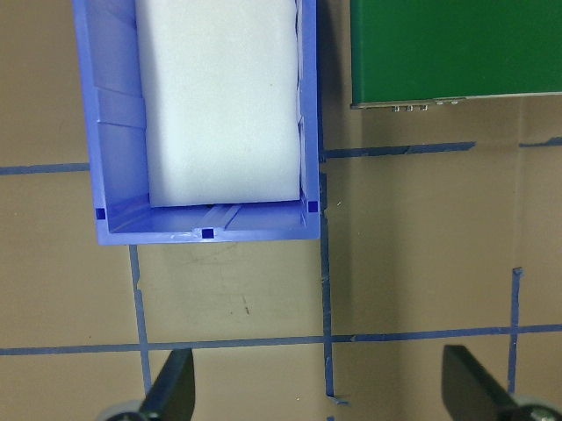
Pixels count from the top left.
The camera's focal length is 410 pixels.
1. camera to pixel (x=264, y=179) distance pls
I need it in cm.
45.7 cm.
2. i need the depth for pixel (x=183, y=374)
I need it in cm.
12.8 cm.
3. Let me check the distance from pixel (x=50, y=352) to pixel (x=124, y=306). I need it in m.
0.123 m.
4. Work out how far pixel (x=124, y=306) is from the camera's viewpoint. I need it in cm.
52.6 cm.
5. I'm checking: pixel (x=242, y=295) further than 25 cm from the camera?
Yes.
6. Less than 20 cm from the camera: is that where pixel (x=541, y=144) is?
No.
